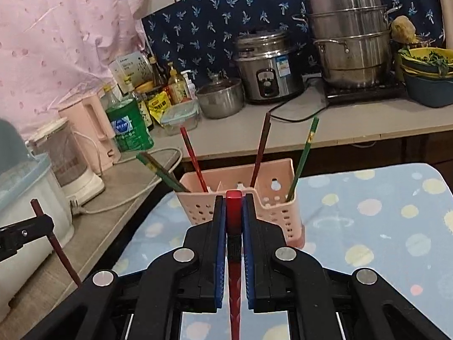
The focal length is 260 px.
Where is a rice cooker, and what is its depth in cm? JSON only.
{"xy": [267, 59], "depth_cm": 89.8}
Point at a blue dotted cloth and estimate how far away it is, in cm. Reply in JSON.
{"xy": [398, 222], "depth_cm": 37.6}
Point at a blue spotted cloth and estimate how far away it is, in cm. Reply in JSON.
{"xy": [194, 34], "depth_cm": 122.0}
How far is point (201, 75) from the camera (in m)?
1.35
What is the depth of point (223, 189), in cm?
44.8
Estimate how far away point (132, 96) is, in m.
1.04
